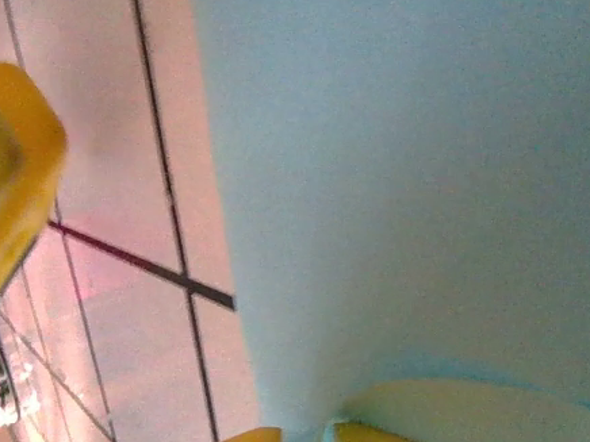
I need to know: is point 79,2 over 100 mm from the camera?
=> yes
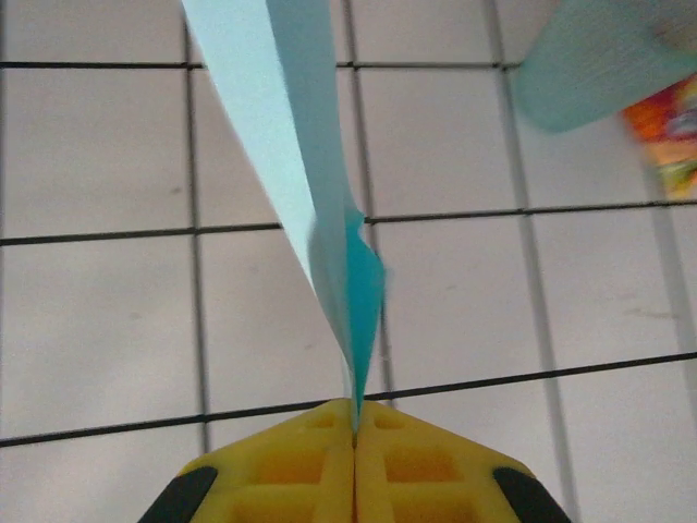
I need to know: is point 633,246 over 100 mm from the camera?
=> yes
